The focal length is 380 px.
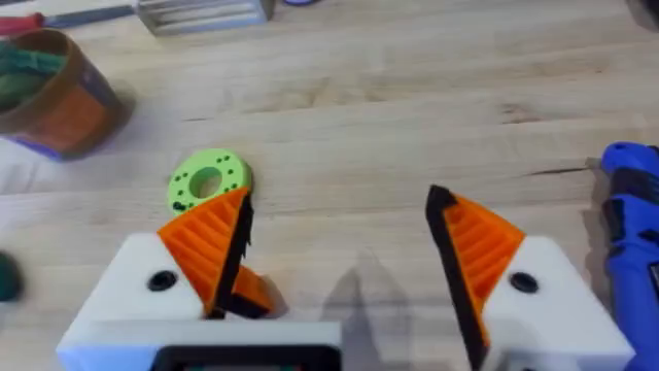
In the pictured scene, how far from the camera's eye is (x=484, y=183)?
359mm

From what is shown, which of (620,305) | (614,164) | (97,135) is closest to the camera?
(620,305)

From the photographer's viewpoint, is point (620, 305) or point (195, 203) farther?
point (195, 203)

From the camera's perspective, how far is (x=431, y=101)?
41.4 centimetres

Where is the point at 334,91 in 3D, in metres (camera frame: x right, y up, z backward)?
(0.000, 0.105, -0.448)

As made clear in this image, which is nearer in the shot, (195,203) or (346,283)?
(346,283)

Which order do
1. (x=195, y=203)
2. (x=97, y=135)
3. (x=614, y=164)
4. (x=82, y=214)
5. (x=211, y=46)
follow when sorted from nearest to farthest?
1. (x=614, y=164)
2. (x=195, y=203)
3. (x=82, y=214)
4. (x=97, y=135)
5. (x=211, y=46)

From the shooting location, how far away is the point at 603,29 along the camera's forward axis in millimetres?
415

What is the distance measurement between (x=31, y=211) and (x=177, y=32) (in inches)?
12.10

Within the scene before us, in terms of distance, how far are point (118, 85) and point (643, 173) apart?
608 mm

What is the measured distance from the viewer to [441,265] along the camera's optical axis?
33.2 cm

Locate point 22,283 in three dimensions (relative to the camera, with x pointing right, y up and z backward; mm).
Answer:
(-336, -112, -405)

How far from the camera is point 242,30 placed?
20.98 inches

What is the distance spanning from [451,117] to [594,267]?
0.19m

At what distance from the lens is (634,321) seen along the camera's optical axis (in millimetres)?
256

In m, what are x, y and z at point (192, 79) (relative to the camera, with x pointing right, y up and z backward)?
(-0.190, 0.134, -0.504)

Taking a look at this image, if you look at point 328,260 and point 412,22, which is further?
point 412,22

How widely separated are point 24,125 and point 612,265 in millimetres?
570

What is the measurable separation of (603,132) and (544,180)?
7.9cm

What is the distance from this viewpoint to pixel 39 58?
0.44 m

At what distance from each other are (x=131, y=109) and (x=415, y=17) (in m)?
0.39

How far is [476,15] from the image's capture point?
0.46 metres

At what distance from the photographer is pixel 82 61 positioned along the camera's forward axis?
429 mm
